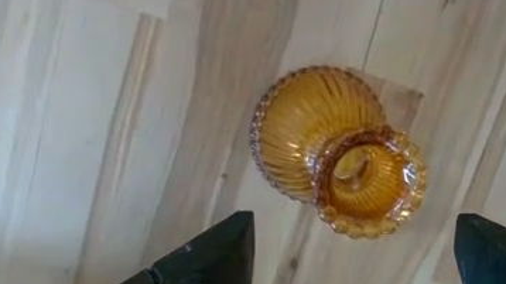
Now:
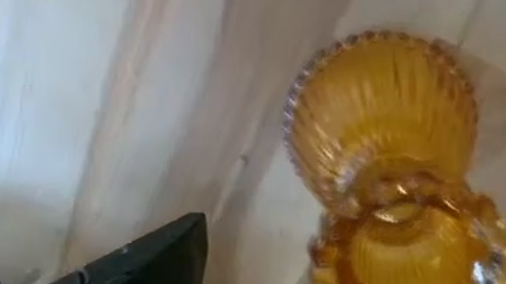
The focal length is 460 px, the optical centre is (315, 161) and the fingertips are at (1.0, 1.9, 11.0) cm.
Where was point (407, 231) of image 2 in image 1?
[359, 182]
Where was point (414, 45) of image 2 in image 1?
[335, 73]
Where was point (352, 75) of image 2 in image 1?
[299, 97]
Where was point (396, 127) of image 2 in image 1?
[336, 124]
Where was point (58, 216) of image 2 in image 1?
[68, 256]
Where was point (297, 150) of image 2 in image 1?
[267, 159]
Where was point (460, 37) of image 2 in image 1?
[362, 65]
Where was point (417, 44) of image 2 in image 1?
[336, 72]
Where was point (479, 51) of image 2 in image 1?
[377, 72]
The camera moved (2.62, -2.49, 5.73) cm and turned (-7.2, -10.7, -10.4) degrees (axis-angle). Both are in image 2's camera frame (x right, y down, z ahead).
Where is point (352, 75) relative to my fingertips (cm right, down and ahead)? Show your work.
In image 1: (299, 97)
Lens distortion: small
Without the rotation = (299, 97) rotated by (7.2, 10.7, 10.4) degrees = (404, 42)
Shift in x = 404 − 352 = 52 px
Pixels from centre = 404 − 315 = 89 px
Depth = (focal length × move right − pixels from centre × move ahead) / shift = (460 × 2.62 − 89 × 5.73) / 52 = (1205.2 − 509.97) / 52 = 695.23 / 52 = 13.4 cm
Right of the camera = (x − centre x) × depth / focal length = (352 − 315) × 13.4 / 460 = 1.1 cm
Down from the camera = (y − centre y) × depth / focal length = (75 − 161) × 13.4 / 460 = -2.5 cm
Offset = (right, down, depth) − fingertips = (1.1, -2.5, 13.4) − (1.0, 1.9, 11.0) = (0.1, -4.4, 2.4) cm
If I closed now, would that point be between the fingertips? no
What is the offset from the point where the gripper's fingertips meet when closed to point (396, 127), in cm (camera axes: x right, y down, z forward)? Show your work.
In image 1: (336, 124)
Lens distortion: small
Without the rotation = (336, 124) rotated by (7.2, 10.7, 10.4) degrees = (437, 76)
Shift in y = 76 − 127 = -51 px
Pixels from centre = 76 − 161 = -85 px
Depth = (focal length × move down − pixels from centre × move ahead) / shift = (460 × (-2.49) − (-85) × 5.73) / (-51) = (-1145.4 − (-487.05)) / (-51) = -658.35 / (-51) = 12.9 cm
Right of the camera = (x − centre x) × depth / focal length = (396 − 315) × 12.9 / 460 = 2.3 cm
Down from the camera = (y − centre y) × depth / focal length = (127 − 161) × 12.9 / 460 = -1.0 cm
Offset = (right, down, depth) − fingertips = (2.3, -1.0, 12.9) − (1.0, 1.9, 11.0) = (1.3, -2.9, 1.9) cm
If I closed now, would that point be between the fingertips? no
